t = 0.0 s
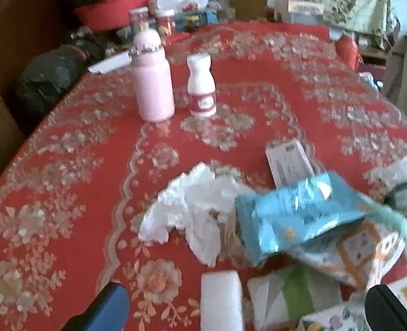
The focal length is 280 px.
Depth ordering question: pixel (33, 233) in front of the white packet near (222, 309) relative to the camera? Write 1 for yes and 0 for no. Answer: 0
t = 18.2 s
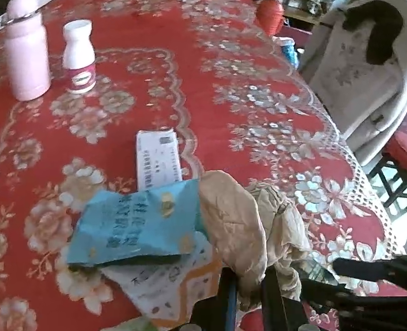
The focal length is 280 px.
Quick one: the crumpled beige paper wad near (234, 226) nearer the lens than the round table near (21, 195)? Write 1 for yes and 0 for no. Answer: 1
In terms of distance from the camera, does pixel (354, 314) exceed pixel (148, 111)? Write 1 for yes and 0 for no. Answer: 0
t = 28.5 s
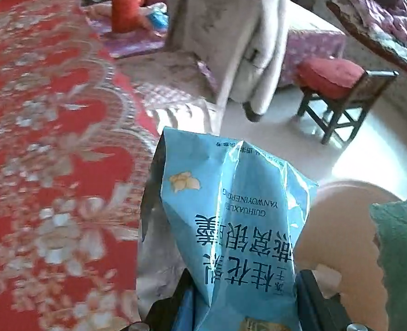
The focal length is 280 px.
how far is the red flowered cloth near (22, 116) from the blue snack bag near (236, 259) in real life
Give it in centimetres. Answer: Roughly 37.8 cm.
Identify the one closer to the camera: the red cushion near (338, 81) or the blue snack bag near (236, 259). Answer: Closer: the blue snack bag
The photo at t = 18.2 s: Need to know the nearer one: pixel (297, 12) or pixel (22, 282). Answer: It's pixel (22, 282).
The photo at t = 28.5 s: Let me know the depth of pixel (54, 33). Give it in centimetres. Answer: Close to 51.7 cm.
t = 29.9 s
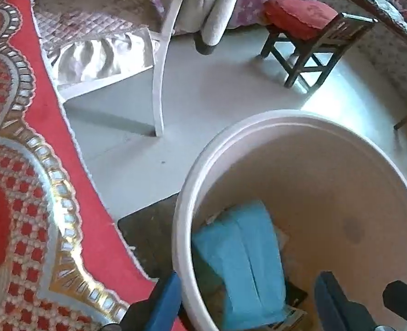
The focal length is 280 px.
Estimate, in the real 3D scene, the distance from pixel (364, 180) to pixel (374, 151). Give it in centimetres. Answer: roughly 4.1 cm
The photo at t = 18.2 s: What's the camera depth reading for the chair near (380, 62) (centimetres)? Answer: The camera is 69.3 cm from the chair near (380, 62).
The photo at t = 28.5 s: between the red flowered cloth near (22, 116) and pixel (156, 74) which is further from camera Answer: Farther: pixel (156, 74)
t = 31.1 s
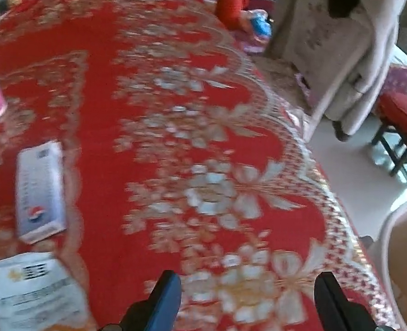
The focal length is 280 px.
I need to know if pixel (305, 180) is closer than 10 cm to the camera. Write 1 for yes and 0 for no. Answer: 0
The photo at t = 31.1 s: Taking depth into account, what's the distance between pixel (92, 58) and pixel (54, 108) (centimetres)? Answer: My estimate is 14.0 cm.
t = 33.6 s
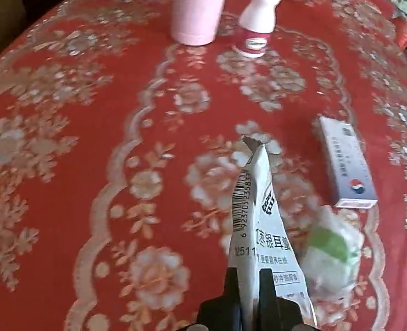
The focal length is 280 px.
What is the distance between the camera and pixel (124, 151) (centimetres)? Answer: 27.0 cm or so.
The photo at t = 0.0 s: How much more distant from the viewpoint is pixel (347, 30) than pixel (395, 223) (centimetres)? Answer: Around 233.8 cm, I think.
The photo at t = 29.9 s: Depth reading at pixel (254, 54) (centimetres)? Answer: Close to 143.5 cm.
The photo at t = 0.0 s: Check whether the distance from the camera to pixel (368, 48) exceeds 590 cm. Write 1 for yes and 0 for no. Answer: 0
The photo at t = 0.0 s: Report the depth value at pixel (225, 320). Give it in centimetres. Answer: Depth: 18.5 cm.
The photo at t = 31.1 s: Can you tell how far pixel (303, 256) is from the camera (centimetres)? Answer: It's roughly 23.4 cm from the lens.
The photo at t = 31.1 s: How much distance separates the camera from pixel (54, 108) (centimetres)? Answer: Depth: 36.5 cm.
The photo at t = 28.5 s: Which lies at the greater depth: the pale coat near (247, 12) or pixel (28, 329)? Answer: The pale coat near (247, 12) lies farther out.
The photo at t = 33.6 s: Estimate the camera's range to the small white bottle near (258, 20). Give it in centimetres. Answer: 35.3 cm, roughly.
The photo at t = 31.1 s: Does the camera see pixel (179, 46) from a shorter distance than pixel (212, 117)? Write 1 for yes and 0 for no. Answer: 0
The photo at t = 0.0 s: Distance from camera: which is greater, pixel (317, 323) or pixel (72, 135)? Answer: That would be pixel (72, 135).
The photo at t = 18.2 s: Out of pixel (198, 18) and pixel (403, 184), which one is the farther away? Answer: Looks like pixel (403, 184).
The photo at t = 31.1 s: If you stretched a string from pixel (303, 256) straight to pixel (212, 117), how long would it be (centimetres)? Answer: Just about 20.0 cm.
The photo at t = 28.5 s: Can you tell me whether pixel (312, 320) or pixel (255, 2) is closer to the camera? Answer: Pixel (312, 320), I think.
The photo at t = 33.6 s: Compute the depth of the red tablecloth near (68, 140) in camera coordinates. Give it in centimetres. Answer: It's about 27.1 cm away.
